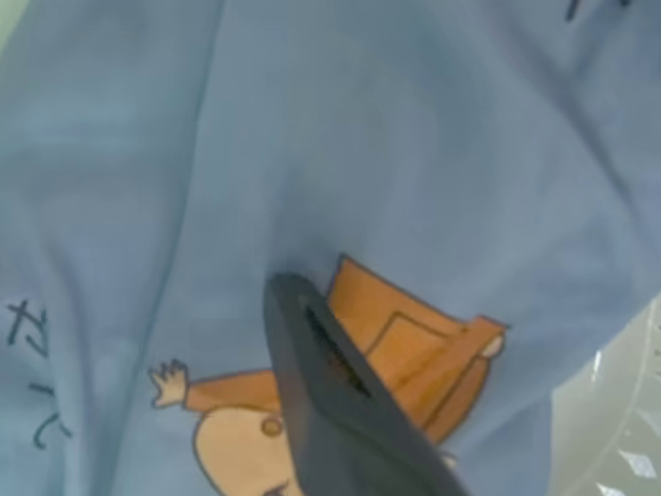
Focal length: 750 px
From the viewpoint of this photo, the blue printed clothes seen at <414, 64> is 0.09 metres away.
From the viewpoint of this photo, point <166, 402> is 0.11 metres away.
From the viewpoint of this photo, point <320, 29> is 0.09 metres away.
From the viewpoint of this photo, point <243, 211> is 0.10 metres away.
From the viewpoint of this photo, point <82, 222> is 0.10 metres away.
